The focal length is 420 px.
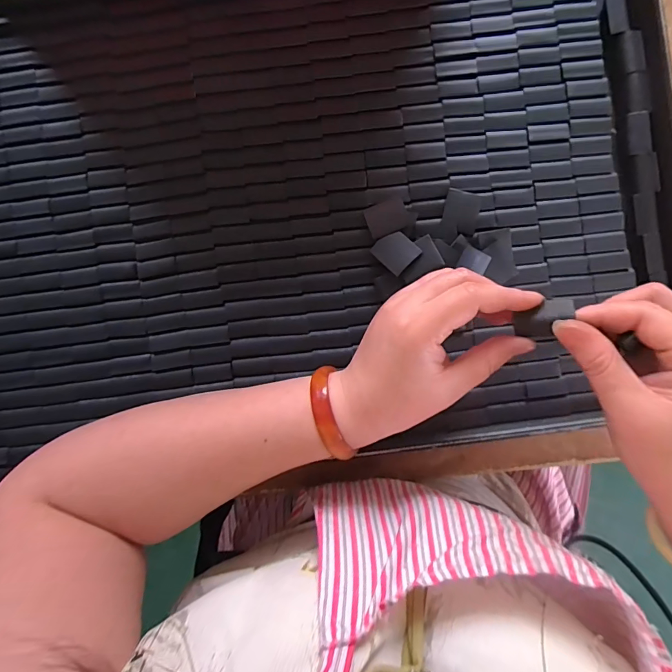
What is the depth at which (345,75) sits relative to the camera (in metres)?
0.308

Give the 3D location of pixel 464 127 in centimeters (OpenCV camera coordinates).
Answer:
(10.0, -16.2, 31.0)

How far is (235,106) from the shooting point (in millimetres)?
317

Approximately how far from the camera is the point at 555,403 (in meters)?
0.325

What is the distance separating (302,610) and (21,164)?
37.1 cm

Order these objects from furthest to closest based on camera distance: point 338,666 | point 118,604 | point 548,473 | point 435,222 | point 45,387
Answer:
point 548,473 → point 45,387 → point 435,222 → point 118,604 → point 338,666

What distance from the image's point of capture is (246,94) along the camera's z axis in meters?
0.319

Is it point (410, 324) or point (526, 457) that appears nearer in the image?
point (410, 324)

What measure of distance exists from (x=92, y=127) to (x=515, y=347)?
357 mm

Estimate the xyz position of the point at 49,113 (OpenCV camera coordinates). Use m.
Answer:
(-0.233, -0.183, 0.329)

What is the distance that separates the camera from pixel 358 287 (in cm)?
32.7

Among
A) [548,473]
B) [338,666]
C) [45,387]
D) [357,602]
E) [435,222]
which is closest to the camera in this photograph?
[338,666]

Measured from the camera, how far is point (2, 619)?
21.7 cm

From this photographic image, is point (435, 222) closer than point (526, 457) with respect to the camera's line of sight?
Yes

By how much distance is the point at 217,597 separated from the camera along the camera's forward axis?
0.250 metres

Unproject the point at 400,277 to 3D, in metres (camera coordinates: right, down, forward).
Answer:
(0.048, -0.046, 0.308)

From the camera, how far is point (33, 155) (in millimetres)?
317

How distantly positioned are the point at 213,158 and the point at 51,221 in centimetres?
13.8

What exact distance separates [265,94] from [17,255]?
0.772 ft

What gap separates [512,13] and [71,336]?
0.430 metres

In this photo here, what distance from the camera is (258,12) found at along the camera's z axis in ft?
1.027

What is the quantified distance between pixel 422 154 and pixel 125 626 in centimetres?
36.7
